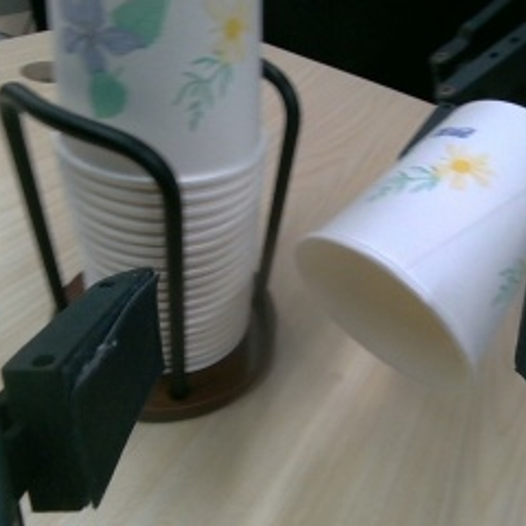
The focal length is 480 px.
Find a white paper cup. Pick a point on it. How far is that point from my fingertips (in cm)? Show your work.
Where the fingertips would meet: at (334, 294), depth: about 11.4 cm
White paper cup: at (415, 264), depth: about 12.1 cm
Forward = object depth - fingertip depth = 12.1 - 11.4 = 0.7 cm
Right of the fingertips: about 2.1 cm
Down from the fingertips: about -0.7 cm
Total distance = sqrt(forward^2 + right^2 + down^2) = sqrt(0.7^2 + 2.1^2 + (-0.7)^2) = 2.3 cm
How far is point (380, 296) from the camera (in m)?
0.136
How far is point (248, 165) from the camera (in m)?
0.159
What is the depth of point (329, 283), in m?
0.150
